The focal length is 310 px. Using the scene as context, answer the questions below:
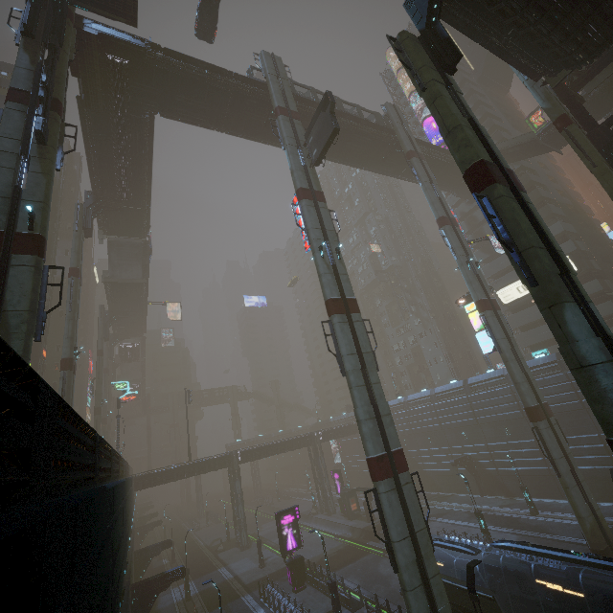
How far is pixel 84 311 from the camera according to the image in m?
71.2

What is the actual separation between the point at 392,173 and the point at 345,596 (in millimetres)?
44342

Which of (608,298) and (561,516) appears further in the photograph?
(608,298)

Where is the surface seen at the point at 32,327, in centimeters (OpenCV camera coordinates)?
(-1055, 79, 1179)

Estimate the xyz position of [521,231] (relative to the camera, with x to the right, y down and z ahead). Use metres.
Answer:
(6.64, -2.32, 9.47)

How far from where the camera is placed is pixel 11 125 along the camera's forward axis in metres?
14.8

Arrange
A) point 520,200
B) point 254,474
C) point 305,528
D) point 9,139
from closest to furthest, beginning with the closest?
point 520,200 → point 9,139 → point 305,528 → point 254,474

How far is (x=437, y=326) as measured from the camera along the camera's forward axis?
63750mm

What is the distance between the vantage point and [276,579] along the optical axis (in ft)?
96.5

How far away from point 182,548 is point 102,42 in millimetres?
63056

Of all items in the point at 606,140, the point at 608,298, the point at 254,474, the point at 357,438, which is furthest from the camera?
the point at 254,474

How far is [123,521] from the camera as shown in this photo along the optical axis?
12.3 metres

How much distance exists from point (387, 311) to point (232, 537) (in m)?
53.8

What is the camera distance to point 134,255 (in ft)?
144

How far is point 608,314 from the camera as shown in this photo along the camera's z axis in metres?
37.3

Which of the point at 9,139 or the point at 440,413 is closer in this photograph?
the point at 9,139

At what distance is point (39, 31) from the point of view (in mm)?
18062

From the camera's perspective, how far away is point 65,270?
53.9m

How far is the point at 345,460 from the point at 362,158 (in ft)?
191

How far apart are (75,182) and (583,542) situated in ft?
292

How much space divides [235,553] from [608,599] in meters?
41.2

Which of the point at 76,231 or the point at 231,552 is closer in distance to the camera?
the point at 76,231

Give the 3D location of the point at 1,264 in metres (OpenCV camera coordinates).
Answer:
(-11.94, -1.63, 11.99)
